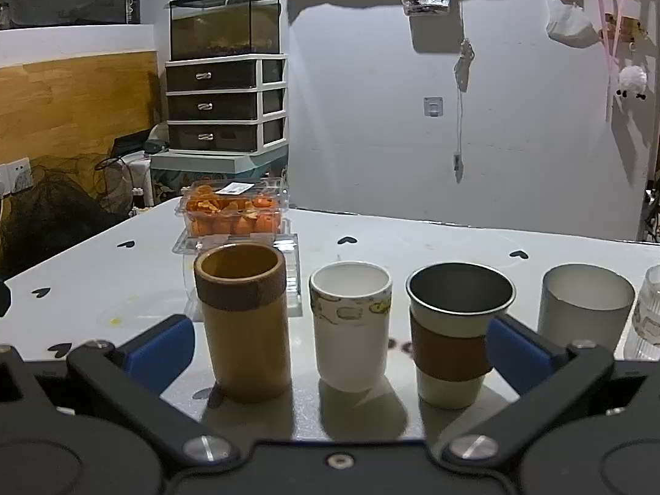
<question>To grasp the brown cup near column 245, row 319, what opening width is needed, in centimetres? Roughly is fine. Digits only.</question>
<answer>7</answer>
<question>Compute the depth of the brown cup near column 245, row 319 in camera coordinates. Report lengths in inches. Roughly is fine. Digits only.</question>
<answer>13</answer>
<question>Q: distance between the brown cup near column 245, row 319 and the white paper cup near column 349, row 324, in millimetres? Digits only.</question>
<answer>78</answer>
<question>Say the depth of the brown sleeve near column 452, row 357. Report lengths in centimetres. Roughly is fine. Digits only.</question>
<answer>32</answer>
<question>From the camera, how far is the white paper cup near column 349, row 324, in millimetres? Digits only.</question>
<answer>333</answer>
